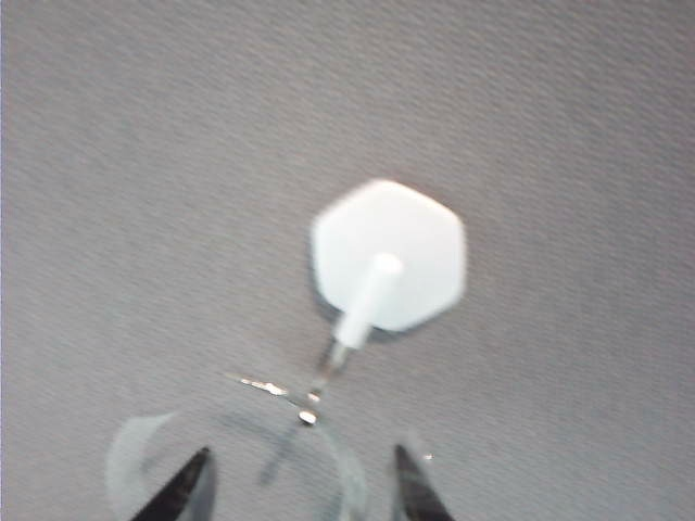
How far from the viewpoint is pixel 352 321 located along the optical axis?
11.0 cm

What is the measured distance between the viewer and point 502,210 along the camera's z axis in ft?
0.328

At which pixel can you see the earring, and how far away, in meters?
(290,402), 0.124 meters

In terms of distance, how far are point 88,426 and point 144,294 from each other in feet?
0.152

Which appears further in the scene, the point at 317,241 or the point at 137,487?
the point at 137,487

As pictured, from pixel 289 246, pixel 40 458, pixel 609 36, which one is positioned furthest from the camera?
pixel 40 458

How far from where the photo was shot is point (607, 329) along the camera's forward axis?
0.352 feet

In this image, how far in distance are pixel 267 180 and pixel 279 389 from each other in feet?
0.172

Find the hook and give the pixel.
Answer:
[390, 256]

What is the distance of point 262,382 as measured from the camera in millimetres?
122

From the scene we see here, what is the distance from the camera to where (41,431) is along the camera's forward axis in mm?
135

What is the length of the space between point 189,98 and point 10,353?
8.3 cm

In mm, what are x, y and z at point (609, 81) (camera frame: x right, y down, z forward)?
(46, -32, 90)

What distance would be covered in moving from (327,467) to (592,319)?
2.98 inches

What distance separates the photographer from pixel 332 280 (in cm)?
10.7

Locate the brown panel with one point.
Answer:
(130,130)

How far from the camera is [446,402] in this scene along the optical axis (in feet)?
0.389

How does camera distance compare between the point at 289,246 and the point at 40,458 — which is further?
the point at 40,458

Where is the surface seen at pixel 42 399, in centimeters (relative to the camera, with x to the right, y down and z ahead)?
(-8.2, 3.7, 13.1)

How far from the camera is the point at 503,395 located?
0.382ft
